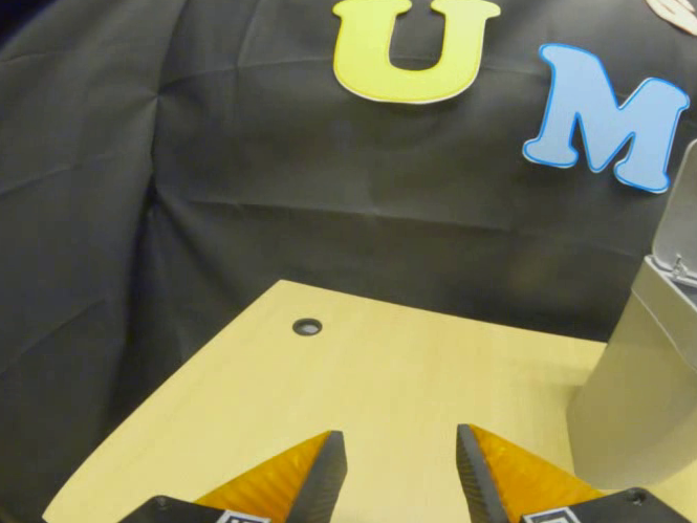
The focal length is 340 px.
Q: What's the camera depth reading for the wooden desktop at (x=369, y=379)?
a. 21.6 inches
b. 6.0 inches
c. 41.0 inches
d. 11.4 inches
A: a
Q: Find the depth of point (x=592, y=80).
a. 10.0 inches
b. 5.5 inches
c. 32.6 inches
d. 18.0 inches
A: d
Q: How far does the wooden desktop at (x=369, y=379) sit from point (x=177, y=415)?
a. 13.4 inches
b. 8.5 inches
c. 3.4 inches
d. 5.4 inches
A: a
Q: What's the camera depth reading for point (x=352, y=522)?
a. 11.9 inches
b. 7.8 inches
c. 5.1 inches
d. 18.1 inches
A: a
